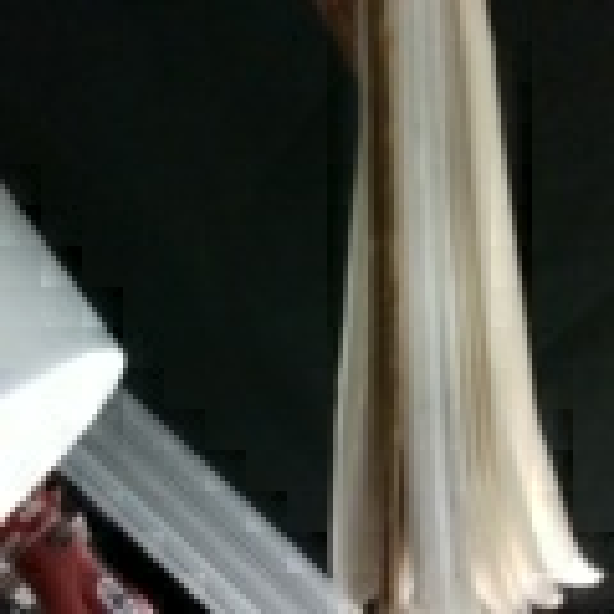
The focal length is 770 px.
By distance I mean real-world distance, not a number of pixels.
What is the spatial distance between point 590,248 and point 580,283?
24 mm

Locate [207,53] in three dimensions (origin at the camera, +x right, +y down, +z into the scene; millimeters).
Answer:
(-84, -186, 523)

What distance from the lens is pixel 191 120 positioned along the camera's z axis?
1.799 ft

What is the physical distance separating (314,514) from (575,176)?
1.148 feet

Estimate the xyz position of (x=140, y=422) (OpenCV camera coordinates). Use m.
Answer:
(-0.108, 0.051, 0.439)

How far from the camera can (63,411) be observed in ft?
0.64

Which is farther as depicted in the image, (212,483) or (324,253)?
(324,253)

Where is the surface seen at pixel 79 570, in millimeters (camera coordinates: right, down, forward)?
(-573, 542, 1775)

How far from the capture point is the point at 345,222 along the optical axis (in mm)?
538

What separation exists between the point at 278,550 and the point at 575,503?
0.23 meters

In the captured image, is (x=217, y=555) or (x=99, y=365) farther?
(x=217, y=555)

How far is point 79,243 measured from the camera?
0.63 meters

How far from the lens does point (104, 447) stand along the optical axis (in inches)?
16.73

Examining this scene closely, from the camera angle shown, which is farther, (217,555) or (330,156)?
(330,156)

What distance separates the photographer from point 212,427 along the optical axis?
657mm

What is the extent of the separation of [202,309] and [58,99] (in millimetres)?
181

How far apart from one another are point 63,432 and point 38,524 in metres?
1.72

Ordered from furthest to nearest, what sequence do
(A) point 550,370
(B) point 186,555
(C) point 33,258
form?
1. (A) point 550,370
2. (B) point 186,555
3. (C) point 33,258

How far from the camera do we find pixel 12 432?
0.570ft

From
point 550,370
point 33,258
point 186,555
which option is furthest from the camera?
point 550,370

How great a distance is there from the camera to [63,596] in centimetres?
181.5

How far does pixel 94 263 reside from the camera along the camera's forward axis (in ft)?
2.08

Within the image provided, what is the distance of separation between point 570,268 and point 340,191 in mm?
160
